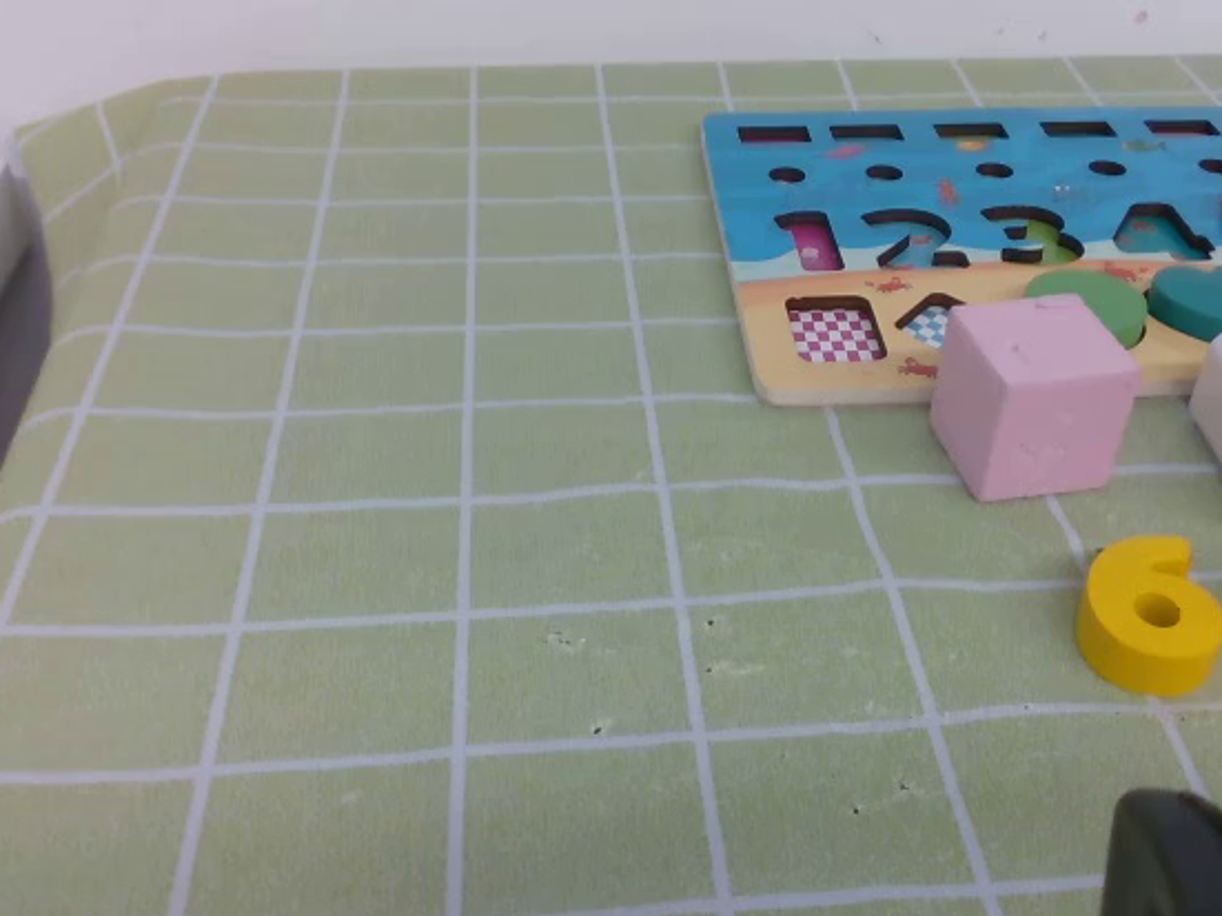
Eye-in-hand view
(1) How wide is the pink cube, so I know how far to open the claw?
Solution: ~51mm
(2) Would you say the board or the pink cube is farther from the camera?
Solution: The board
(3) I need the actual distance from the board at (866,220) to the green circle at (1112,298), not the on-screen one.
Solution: ~90mm
